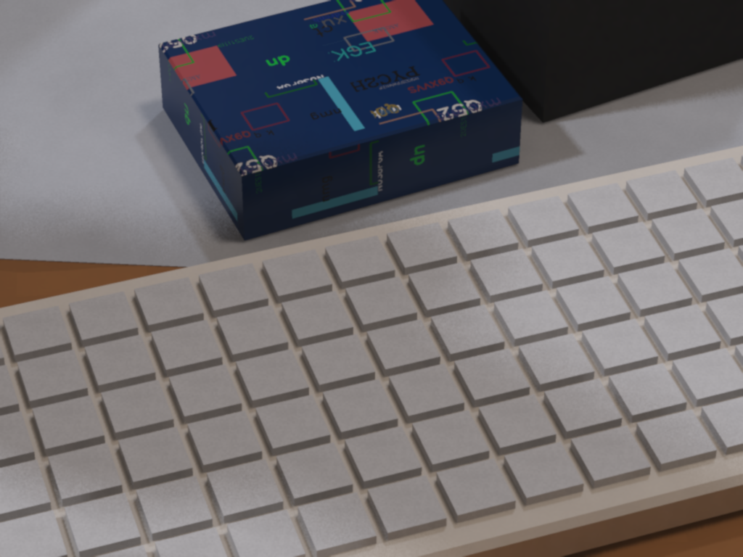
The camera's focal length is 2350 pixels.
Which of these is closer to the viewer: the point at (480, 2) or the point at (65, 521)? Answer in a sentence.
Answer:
Comparing the point at (480, 2) and the point at (65, 521), the smaller distance from the camera belongs to the point at (65, 521).
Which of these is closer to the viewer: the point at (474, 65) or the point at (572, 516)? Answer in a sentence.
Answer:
Comparing the point at (474, 65) and the point at (572, 516), the smaller distance from the camera belongs to the point at (572, 516).
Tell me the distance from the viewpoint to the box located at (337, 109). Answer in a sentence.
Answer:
The distance between the lens and the box located at (337, 109) is 714mm.
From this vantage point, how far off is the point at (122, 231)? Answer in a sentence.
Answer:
In camera coordinates, the point at (122, 231) has a depth of 713mm.
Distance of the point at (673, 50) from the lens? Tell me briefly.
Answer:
The depth of the point at (673, 50) is 760mm.
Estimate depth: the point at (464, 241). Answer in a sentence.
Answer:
The distance from the camera to the point at (464, 241) is 683mm.
